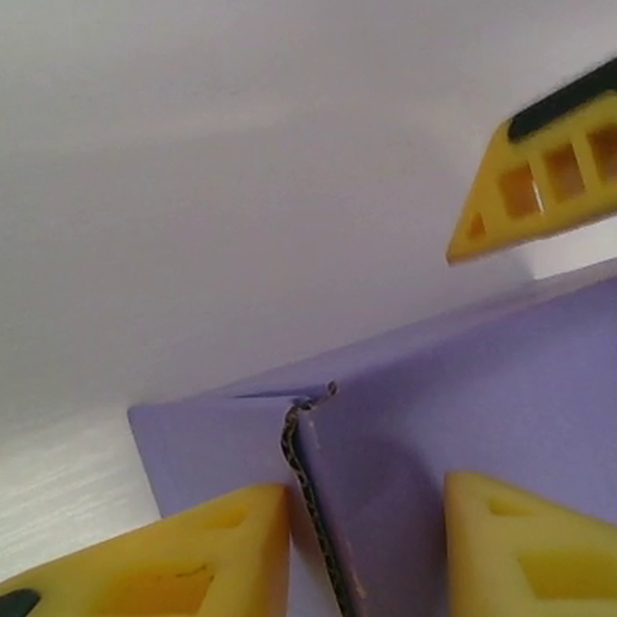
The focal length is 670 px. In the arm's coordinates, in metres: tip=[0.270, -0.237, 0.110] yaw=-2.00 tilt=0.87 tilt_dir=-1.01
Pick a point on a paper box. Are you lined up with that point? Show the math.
Paper box: at (533, 389)
Where the gripper would land if lowered vertically: (355, 516)
Error right in the picture: about 0.028 m
Error up in the picture: about 0.017 m
Picture right, in the arm's axes = (cos(yaw), sin(yaw)) = (cos(-2.00), sin(-2.00)) = (-0.416, -0.909)
Picture up, in the arm's axes = (-sin(yaw), cos(yaw)) = (0.909, -0.416)
Move = error right * picture right + error up * picture up = 0.028 * (-0.416, -0.909) + 0.017 * (0.909, -0.416) = (0.004, -0.033) m
Target = tip + move = (0.270, -0.237) + (0.004, -0.033) = (0.274, -0.270) m
Distance to move = sqrt(0.004^2 + (-0.033)^2) = 0.033 m
Lined up (within 0.02 m)? 0.033 >= 0.02, so no
